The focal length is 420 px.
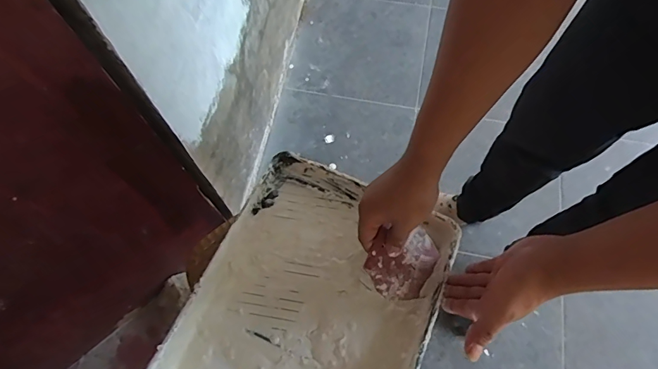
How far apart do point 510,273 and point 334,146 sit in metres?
0.773

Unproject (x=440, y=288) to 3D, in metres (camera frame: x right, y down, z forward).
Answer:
(0.137, 0.128, 0.522)

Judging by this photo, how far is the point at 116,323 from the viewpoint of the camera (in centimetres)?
96.1

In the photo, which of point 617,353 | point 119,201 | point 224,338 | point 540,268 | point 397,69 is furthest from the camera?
point 397,69

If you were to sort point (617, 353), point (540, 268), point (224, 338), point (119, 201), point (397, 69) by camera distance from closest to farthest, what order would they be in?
point (540, 268), point (224, 338), point (119, 201), point (617, 353), point (397, 69)

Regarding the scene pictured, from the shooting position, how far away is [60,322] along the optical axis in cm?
81.2

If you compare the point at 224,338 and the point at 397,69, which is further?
the point at 397,69

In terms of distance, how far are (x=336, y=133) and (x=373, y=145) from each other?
0.350 ft

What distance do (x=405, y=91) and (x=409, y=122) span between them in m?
0.108

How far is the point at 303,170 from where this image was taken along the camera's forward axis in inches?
23.82

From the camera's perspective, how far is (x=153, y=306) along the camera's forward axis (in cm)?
100.1

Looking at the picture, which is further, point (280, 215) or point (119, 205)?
point (119, 205)

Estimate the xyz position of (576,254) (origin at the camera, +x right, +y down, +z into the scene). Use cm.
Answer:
(21.5, 6.1, 36.8)

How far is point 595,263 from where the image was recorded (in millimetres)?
354

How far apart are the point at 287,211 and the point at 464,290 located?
0.249 metres

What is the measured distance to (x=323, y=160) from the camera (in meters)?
1.136

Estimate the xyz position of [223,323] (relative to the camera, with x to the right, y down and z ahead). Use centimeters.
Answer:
(-13.3, 17.6, 53.3)

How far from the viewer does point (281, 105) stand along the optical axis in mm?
1187

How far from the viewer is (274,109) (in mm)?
1179

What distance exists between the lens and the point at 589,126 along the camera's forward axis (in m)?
0.576

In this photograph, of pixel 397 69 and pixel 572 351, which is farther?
pixel 397 69

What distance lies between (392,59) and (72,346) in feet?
3.579

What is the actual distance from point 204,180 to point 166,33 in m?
0.304
